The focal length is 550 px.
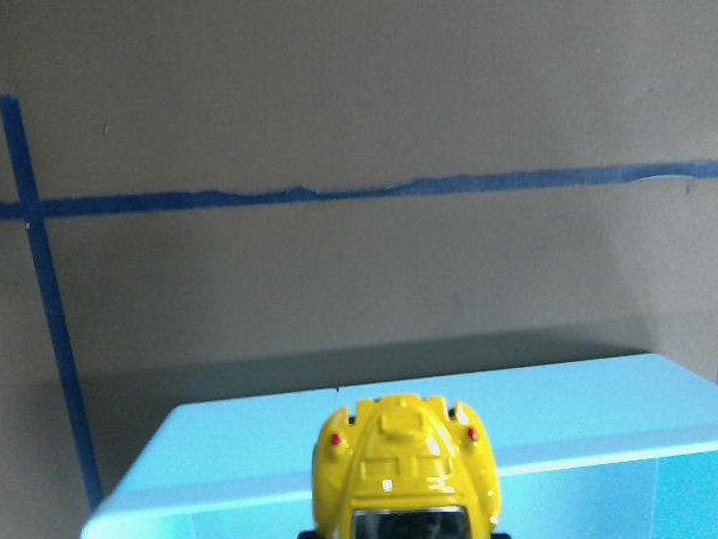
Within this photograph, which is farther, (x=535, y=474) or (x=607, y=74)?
(x=535, y=474)

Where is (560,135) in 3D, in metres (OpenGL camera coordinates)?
(0.108, 0.071, -0.293)

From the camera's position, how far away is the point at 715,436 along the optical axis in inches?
9.41

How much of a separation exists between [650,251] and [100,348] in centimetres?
31.7

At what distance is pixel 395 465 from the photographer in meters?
0.126

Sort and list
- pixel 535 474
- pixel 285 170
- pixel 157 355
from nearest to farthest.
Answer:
pixel 285 170, pixel 157 355, pixel 535 474

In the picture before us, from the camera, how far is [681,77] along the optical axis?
29.0 cm

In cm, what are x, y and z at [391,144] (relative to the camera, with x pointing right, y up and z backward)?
(1.7, 6.6, -28.8)

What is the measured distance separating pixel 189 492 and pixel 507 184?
0.217 m

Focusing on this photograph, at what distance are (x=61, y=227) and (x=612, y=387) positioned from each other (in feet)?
0.994

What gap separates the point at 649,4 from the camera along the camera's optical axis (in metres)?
0.279

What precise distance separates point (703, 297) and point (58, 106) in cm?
37.1

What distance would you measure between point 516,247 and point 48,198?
252mm

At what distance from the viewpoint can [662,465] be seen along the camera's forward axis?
1.161 feet

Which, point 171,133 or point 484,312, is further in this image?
point 484,312

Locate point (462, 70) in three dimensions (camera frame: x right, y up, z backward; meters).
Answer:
(0.053, 0.102, -0.281)

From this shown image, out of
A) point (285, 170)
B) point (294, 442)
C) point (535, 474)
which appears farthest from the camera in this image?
point (535, 474)

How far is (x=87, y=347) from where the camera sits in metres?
0.307

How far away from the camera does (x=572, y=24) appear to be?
279 mm

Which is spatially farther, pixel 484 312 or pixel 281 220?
pixel 484 312

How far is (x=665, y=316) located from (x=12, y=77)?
0.378 meters

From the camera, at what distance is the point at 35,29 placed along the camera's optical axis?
262 millimetres

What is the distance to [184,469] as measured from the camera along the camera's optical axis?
0.824 ft
